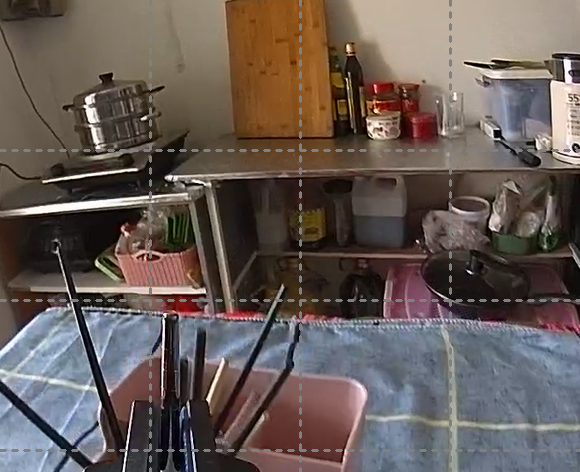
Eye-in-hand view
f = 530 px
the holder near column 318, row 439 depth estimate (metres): 0.30
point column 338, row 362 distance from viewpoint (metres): 0.52
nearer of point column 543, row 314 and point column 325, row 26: point column 543, row 314
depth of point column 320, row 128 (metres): 1.51
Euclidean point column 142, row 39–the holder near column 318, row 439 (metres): 1.57
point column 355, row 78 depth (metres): 1.47
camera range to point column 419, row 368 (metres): 0.50
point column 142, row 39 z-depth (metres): 1.59
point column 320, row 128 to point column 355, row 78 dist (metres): 0.18
